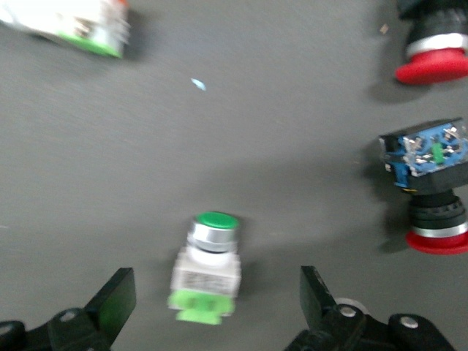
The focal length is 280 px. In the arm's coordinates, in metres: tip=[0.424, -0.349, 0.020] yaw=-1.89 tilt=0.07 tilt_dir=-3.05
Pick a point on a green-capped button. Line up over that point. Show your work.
Green-capped button: pixel (206, 270)
Where the gripper would land: (218, 283)
Offset right in the picture ≈ -0.007 m
Offset up in the picture ≈ 0.008 m
Picture right, in the arm's axes = (cos(yaw), sin(yaw)) = (cos(-1.89), sin(-1.89)) = (-0.314, -0.949)
Picture up, in the arm's axes = (-sin(yaw), cos(yaw)) = (0.949, -0.314)
Move = offset right × picture right + offset up × picture up = -0.007 × (-0.314, -0.949) + 0.008 × (0.949, -0.314) = (0.010, 0.004) m
Target = tip + move = (0.424, -0.349) + (0.010, 0.004) = (0.434, -0.345) m
Distance to move = √(0.010² + 0.004²) = 0.011 m
Lined up before moving (within 0.02 m)? 0.011 < 0.02, so yes
